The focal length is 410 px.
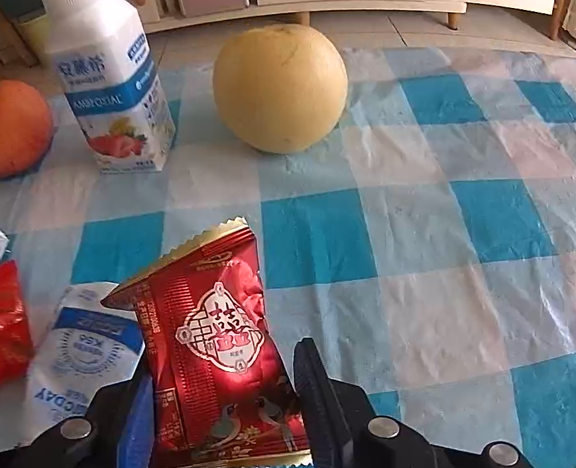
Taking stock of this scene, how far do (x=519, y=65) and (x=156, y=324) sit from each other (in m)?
0.370

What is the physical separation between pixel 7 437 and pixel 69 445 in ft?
0.485

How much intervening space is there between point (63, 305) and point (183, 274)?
0.345 feet

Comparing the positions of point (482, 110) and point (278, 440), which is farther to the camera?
point (482, 110)

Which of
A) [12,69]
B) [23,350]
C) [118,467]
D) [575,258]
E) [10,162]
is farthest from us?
[12,69]

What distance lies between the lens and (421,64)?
12.08 inches

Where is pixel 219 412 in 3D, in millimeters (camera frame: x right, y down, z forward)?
(-17, 46, 98)

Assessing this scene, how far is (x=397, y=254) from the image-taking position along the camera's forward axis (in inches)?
8.07

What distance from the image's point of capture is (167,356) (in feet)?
0.328

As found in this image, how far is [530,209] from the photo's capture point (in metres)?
0.216

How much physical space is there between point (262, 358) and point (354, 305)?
0.093 m

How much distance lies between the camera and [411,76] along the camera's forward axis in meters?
0.297

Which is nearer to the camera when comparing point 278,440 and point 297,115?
point 278,440

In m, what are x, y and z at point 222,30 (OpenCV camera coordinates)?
(-0.207, -0.699, 1.267)

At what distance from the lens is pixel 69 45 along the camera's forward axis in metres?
0.177

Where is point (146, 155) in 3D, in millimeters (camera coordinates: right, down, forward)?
(-87, -50, 242)

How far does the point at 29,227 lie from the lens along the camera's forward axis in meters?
0.234

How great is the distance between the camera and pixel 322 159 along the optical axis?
24.7cm

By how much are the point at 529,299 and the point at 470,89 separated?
0.585 feet

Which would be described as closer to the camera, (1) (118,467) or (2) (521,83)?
(1) (118,467)

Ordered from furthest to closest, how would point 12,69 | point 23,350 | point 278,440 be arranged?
point 12,69
point 23,350
point 278,440

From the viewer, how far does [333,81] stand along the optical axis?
0.213m

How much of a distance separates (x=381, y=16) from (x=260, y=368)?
1480mm
